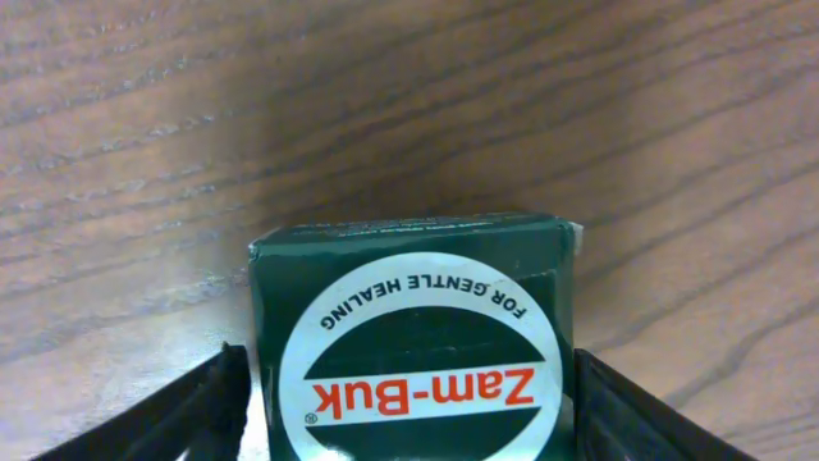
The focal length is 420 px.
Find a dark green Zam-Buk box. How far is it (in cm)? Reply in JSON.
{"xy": [413, 307], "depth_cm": 7.6}
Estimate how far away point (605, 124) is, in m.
0.10
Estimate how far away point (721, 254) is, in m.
0.11
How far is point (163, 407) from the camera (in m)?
0.07
